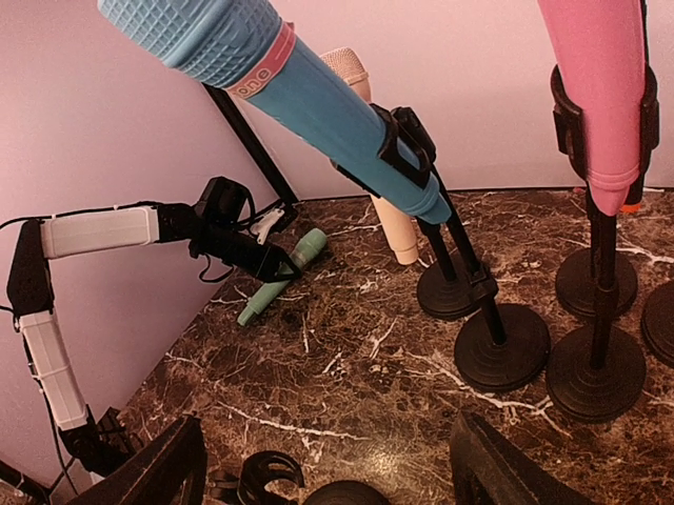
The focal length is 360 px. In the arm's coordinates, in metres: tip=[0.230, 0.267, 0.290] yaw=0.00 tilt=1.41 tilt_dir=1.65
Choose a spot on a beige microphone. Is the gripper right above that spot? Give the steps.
Beige microphone: pixel (342, 60)
Spot straight below the gripper: below the picture
Offset right in the picture ≈ 0.043 m
Offset up in the picture ≈ 0.282 m
Picture right, in the arm's axes = (cos(yaw), sin(yaw)) = (cos(0.00), sin(0.00)) = (1.000, 0.000)
Picture up, in the arm's axes = (-sin(yaw), cos(yaw)) = (0.000, 1.000)
Move = offset right · picture right + offset up · picture up = 0.043 · (1.000, 0.000) + 0.282 · (0.000, 1.000) = (0.043, 0.282) m
Target = tip + move = (0.230, 0.267) + (0.043, 0.282) = (0.273, 0.549) m
Length of the move = √(0.043² + 0.282²) = 0.285 m
Lined up (within 0.02 m)? 0.285 ≥ 0.02, so no
